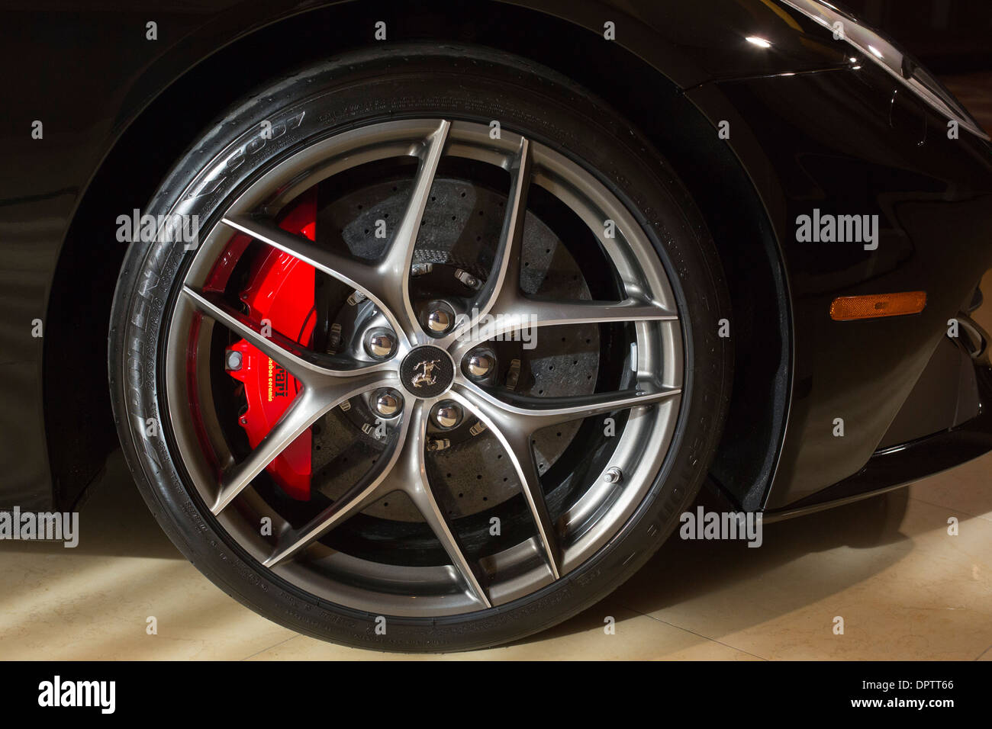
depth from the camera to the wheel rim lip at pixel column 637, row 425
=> 1.50 m.
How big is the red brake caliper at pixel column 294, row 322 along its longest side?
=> 0.33 m.
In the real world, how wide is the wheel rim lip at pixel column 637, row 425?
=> 0.56 m.
